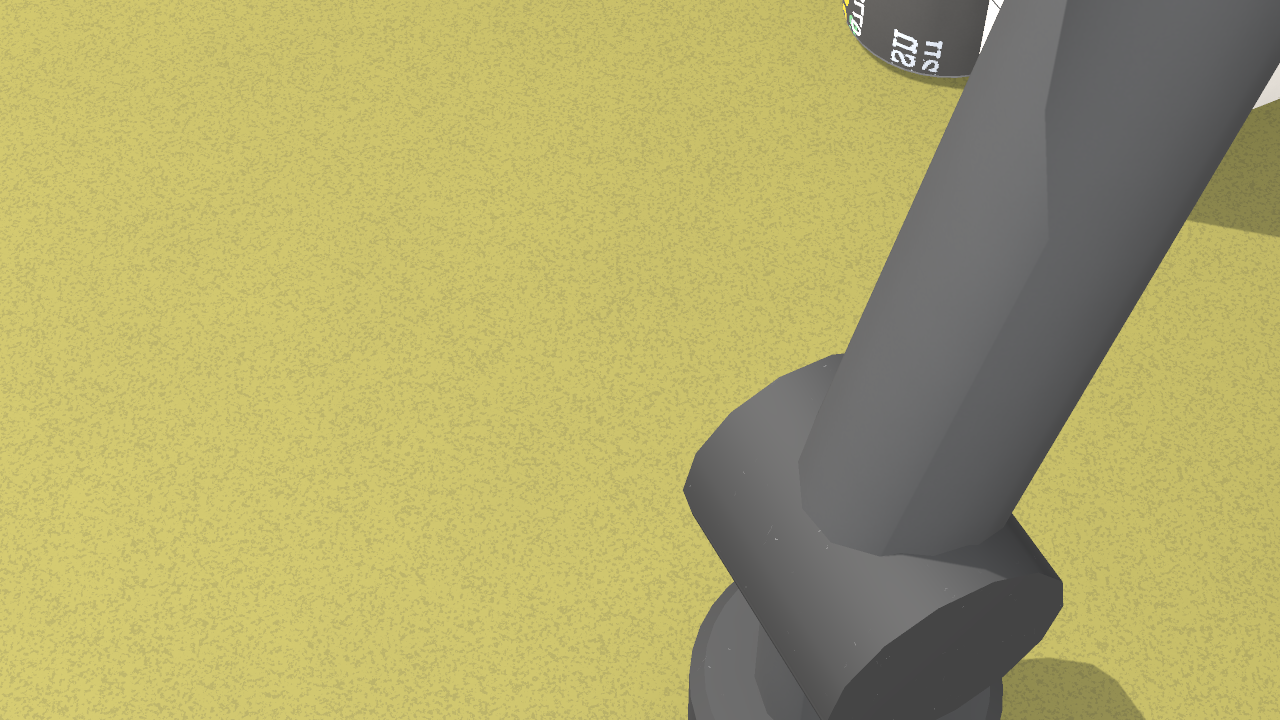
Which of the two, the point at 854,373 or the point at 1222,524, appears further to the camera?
the point at 1222,524

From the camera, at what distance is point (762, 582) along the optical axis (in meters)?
0.459

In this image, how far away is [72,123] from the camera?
698 mm

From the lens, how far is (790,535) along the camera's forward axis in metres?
0.451

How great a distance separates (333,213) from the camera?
673mm

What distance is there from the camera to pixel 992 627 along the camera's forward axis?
1.488 ft

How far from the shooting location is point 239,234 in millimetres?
667

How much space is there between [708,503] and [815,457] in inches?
1.59

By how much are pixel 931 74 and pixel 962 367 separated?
0.328 metres

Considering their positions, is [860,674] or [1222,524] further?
[1222,524]

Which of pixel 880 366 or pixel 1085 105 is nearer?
pixel 1085 105

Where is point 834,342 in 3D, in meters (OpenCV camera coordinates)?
(0.064, -0.006, 0.639)

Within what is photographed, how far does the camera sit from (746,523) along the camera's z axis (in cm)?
46.1

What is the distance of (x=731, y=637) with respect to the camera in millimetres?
536

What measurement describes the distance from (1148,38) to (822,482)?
0.144 m

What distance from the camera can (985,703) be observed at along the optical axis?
0.524 m

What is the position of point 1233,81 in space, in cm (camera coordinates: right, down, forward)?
(10.4, -4.9, 34.1)

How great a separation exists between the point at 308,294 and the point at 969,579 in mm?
295

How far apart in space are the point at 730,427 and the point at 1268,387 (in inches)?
9.53

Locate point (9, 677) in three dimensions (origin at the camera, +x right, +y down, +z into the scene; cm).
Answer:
(-18.5, 9.3, 56.9)

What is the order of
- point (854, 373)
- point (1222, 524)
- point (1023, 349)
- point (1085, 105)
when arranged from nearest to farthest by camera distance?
1. point (1085, 105)
2. point (1023, 349)
3. point (854, 373)
4. point (1222, 524)

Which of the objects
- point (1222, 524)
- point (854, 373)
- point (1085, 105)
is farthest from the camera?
point (1222, 524)

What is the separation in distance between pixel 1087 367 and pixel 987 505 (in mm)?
44
